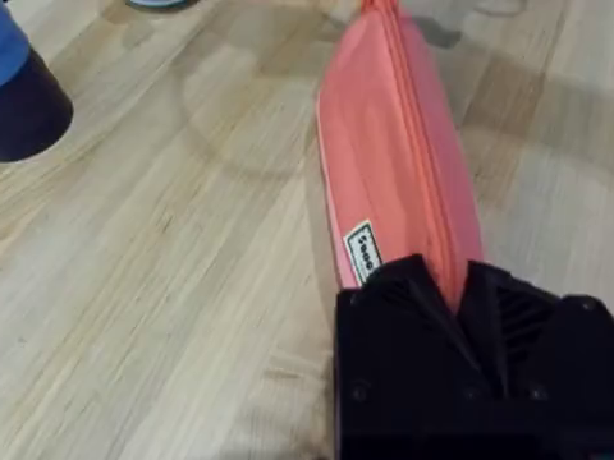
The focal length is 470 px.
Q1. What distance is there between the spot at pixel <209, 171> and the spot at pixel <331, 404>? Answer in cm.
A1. 17 cm.

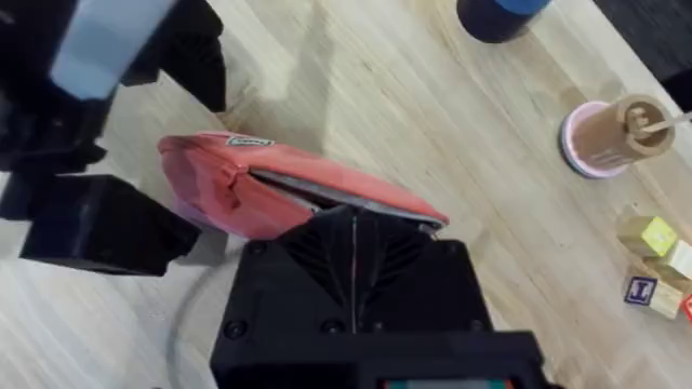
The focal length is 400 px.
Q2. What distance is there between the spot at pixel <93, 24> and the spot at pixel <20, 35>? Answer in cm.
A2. 5 cm.

